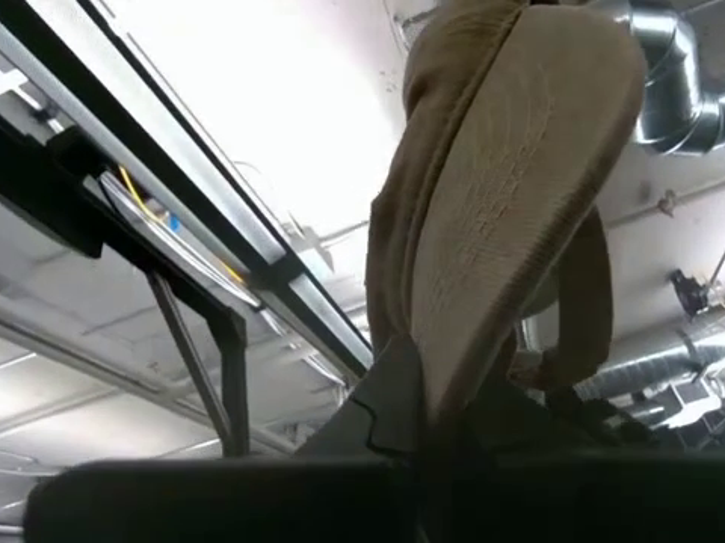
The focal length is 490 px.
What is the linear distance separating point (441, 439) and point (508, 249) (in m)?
0.035

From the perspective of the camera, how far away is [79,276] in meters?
2.753

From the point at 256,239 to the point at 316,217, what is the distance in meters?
1.160

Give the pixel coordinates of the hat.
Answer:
(502, 196)

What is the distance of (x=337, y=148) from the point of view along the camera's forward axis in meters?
2.392

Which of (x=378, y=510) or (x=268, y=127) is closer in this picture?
(x=378, y=510)

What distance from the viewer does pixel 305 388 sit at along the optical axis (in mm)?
4327

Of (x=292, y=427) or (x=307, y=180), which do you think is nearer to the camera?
(x=307, y=180)

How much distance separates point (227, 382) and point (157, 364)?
2.913 metres

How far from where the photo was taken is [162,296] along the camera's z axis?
768 mm

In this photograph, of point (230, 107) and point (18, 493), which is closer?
point (230, 107)

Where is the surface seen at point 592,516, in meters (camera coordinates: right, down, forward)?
(0.020, 0.021, 0.040)

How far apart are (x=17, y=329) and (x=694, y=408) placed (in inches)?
256.08

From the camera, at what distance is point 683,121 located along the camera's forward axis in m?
2.046

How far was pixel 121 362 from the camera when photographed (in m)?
3.179

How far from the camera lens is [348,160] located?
2.460m

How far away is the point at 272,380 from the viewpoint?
13.348 ft

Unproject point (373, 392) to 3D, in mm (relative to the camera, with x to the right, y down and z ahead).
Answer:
(2, 19, 75)
